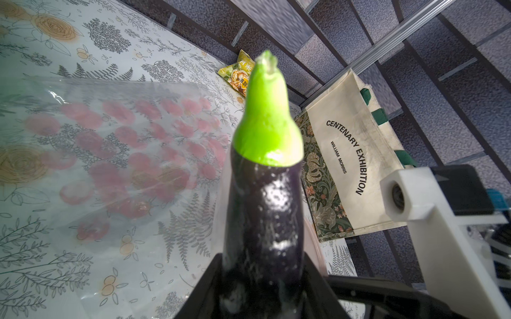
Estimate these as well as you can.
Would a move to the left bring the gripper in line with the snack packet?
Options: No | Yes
Yes
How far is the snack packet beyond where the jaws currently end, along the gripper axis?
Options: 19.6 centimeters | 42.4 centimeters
42.4 centimeters
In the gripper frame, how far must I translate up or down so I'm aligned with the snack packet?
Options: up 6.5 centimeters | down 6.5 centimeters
up 6.5 centimeters
